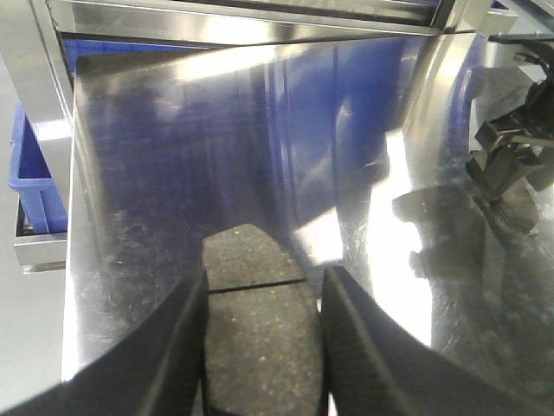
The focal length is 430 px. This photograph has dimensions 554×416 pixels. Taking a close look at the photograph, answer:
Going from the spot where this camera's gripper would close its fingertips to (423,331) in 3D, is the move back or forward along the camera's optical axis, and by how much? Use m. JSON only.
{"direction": "forward", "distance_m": 0.213}

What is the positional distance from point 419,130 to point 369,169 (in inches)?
4.04

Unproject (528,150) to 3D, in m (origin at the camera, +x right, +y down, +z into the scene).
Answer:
(0.242, -0.037, 0.402)

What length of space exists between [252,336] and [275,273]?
0.02 metres

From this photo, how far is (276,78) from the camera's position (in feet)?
1.81

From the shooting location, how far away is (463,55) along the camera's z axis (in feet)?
2.09

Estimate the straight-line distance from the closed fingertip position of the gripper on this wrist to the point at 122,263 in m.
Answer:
0.26

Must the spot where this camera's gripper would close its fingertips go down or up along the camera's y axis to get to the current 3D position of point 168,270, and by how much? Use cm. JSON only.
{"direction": "down", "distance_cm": 3.5}

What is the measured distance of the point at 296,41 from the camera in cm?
62.1

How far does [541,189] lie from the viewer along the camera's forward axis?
1.418 ft

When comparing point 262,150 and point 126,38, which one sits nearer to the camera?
point 262,150

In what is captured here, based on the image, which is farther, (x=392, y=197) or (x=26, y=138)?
(x=26, y=138)

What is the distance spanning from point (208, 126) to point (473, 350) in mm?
328

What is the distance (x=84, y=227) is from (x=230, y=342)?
11.76 inches

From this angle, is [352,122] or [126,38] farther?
[126,38]

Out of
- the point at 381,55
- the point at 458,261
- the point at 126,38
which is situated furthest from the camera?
the point at 381,55

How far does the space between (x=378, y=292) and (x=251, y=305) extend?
0.27 meters

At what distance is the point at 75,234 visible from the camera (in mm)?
360

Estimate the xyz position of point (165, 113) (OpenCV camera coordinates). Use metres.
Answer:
(-0.115, -0.087, 0.480)

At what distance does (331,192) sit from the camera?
0.42 metres

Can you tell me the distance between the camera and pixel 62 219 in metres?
0.80

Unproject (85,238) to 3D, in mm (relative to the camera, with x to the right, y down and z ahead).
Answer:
(-153, 40, 359)

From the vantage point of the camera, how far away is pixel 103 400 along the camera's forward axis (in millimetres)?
61

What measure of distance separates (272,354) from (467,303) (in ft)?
1.00

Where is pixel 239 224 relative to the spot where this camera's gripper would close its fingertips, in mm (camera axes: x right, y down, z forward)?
(-26, 0, 265)

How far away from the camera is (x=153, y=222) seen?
37.7 centimetres

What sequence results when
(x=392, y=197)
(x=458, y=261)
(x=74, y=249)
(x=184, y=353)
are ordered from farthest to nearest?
(x=392, y=197), (x=458, y=261), (x=74, y=249), (x=184, y=353)
